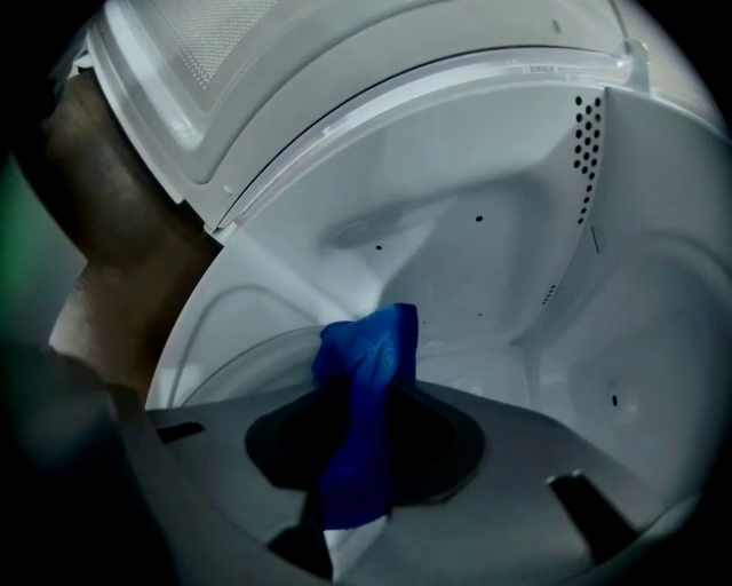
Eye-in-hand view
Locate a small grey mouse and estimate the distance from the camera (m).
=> No small grey mouse in this image
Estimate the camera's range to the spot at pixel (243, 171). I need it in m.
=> Approximately 0.067 metres
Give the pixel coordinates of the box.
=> Not found
